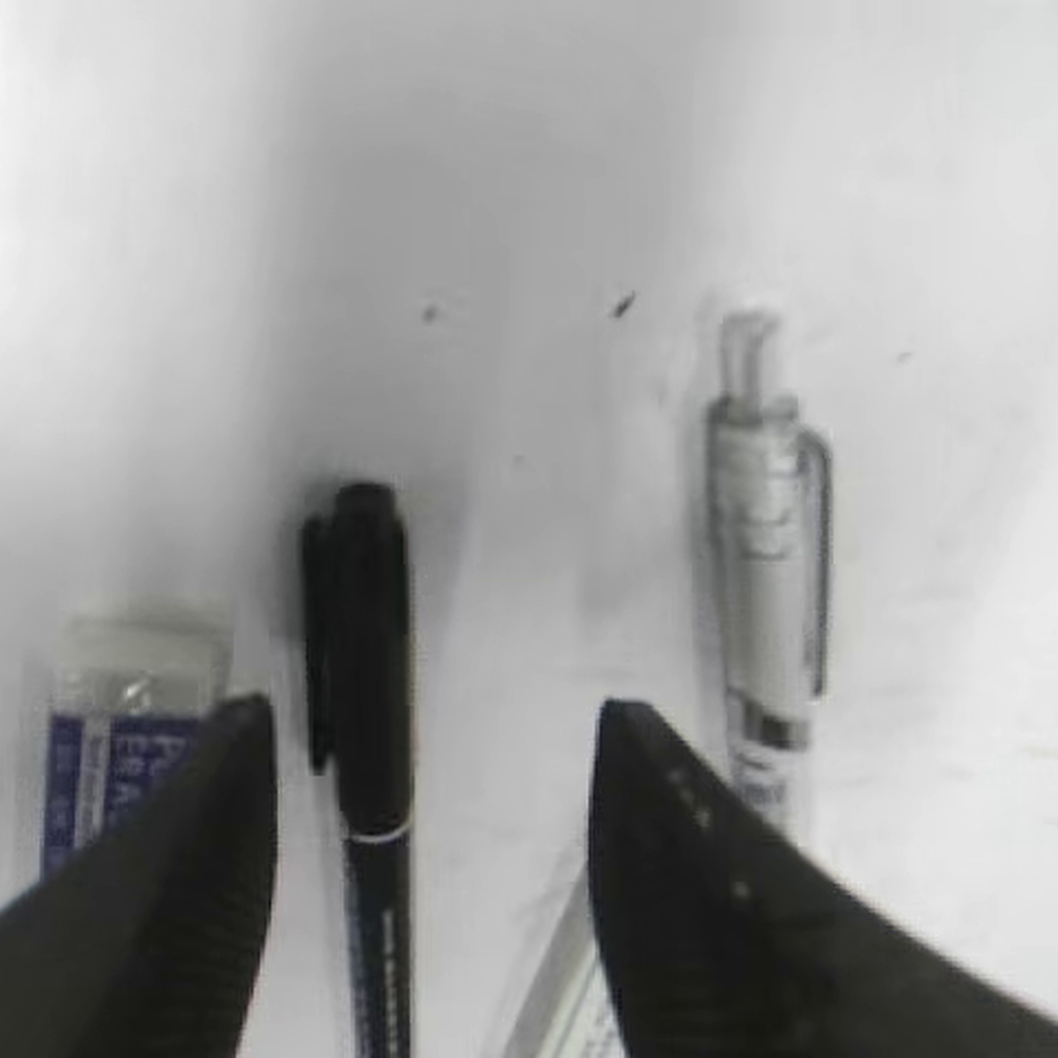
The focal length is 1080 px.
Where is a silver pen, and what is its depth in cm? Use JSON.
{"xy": [770, 463], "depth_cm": 13.5}
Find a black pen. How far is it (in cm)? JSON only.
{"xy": [353, 549], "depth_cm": 13.0}
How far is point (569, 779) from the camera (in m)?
0.161
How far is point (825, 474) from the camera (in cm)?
14.3
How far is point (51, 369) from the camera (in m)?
0.125
